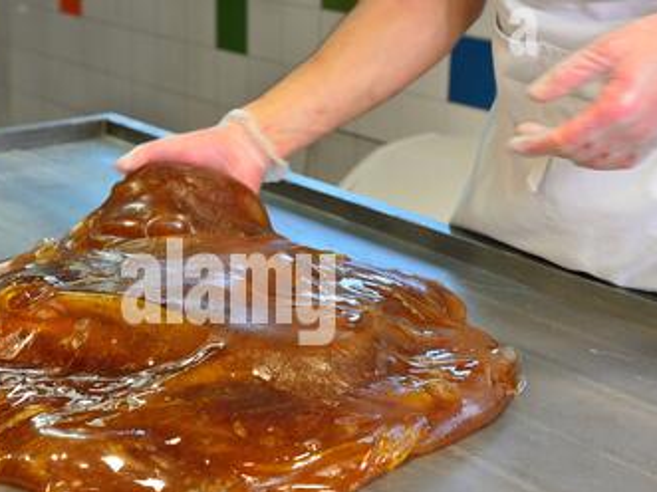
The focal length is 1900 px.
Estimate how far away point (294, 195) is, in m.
1.944
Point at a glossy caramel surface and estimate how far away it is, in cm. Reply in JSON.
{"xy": [181, 379], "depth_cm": 142.1}
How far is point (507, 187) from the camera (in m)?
1.703
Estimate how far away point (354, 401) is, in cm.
141.7
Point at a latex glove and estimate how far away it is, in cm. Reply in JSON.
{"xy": [215, 151], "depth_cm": 180.1}
